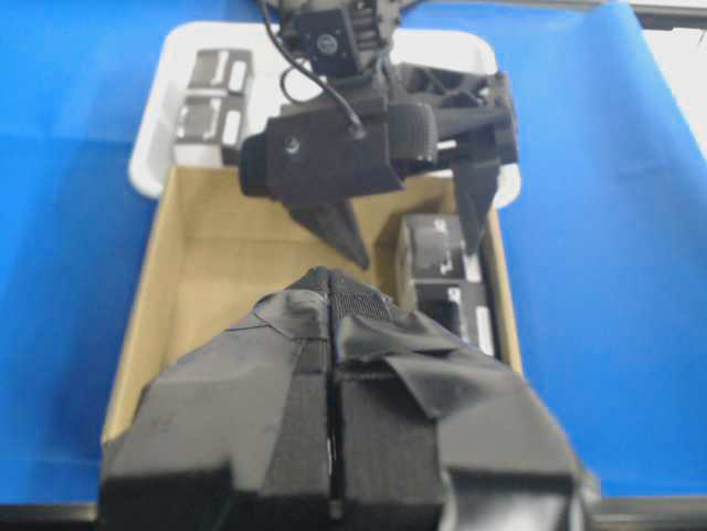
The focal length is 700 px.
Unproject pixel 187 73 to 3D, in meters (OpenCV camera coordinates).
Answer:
(-0.131, -0.161, 0.602)

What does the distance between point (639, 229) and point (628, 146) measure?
93 millimetres

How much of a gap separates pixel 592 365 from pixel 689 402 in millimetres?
63

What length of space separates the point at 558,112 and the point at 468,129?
274 millimetres

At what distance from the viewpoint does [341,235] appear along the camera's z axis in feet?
1.388

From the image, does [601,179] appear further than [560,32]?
No

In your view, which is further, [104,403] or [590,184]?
[590,184]

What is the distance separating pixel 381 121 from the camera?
1.106ft

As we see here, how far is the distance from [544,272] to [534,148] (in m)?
0.130

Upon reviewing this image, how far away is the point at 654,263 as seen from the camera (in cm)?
51.6

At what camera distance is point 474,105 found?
1.243 ft

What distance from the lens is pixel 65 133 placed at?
57.1 cm

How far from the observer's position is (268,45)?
0.612 meters

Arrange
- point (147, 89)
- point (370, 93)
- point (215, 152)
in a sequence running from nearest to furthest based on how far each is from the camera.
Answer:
point (370, 93), point (215, 152), point (147, 89)

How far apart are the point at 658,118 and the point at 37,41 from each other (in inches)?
22.28

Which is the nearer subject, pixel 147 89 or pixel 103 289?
pixel 103 289

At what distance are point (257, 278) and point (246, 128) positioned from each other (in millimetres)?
119

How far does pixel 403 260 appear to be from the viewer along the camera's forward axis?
465 mm

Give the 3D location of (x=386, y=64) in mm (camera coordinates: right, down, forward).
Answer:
(24, -104, 372)

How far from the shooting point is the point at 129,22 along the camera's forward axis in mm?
670

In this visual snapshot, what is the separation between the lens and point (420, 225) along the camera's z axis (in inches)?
18.32

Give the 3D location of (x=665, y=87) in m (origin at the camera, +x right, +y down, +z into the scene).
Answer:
(0.297, -0.158, 0.639)

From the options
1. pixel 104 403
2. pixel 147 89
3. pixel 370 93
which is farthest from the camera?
pixel 147 89
